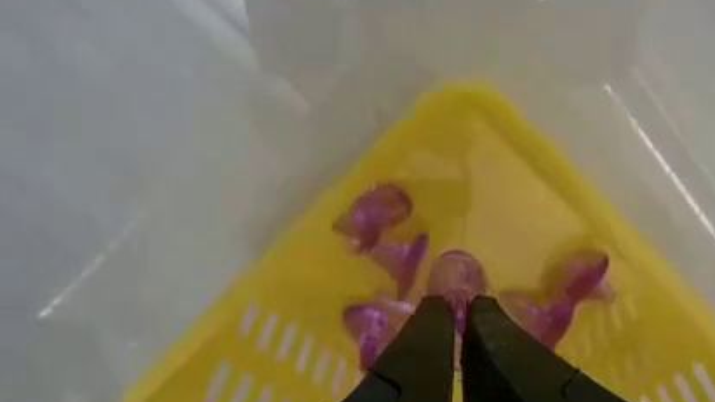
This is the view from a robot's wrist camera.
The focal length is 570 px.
> How far is it, along the gripper's heading, from the fingertips to the glossy purple trinket at (453, 275) in millimetres?
62 millimetres
